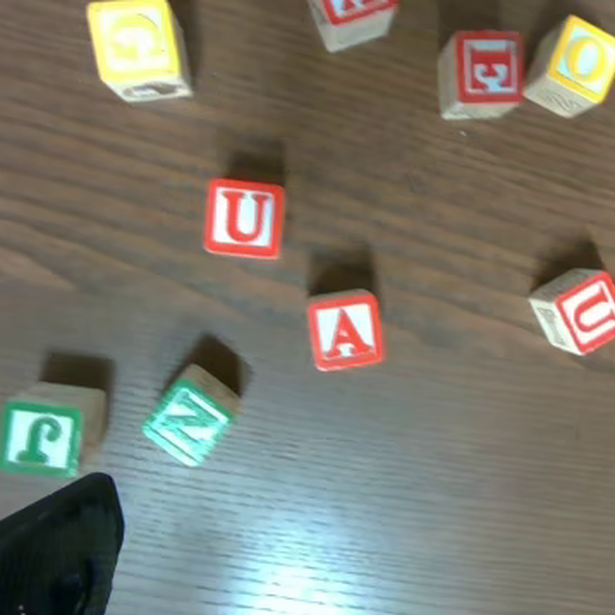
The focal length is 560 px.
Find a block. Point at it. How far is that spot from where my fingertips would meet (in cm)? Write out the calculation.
Where the fingertips would meet: at (380, 507), depth: about 9.5 cm
Block: at (578, 59), depth: about 24.5 cm
Forward = object depth - fingertip depth = 24.5 - 9.5 = 15.0 cm
Right of the fingertips: about 8.6 cm
Down from the fingertips: about -14.4 cm
Straight-line distance = sqrt(forward^2 + right^2 + down^2) = sqrt(15.0^2 + 8.6^2 + (-14.4)^2) = 22.5 cm
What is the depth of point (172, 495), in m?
0.267
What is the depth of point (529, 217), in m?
0.280
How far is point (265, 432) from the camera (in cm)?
27.1
